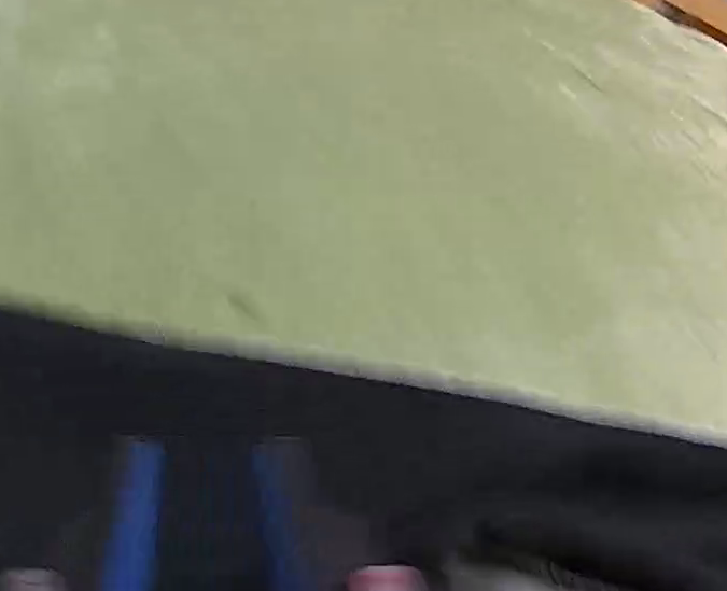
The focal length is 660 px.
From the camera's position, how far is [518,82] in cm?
63.0

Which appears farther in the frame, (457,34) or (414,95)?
(457,34)

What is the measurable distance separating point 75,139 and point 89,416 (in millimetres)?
218

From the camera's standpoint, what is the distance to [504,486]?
0.269 m

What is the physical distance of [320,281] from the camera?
35.0 cm

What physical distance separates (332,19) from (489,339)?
36.7cm

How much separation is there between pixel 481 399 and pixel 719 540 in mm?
151

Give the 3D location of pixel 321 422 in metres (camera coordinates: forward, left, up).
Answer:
(0.257, 0.016, -0.049)

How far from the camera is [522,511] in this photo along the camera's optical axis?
0.261 meters

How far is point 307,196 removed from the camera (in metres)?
0.395

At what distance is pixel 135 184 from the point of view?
35.2 centimetres

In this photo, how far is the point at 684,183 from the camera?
62.8 centimetres

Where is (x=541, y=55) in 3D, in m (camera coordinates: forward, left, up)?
(0.710, -0.213, 0.266)

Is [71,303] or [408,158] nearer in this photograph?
[71,303]

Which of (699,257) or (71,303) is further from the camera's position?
(699,257)

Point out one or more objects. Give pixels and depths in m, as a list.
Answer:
- pants [214, 391]: 0.244 m
- green bed cover [322, 102]: 0.475 m

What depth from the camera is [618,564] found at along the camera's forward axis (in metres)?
0.260

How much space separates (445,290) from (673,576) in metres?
0.201
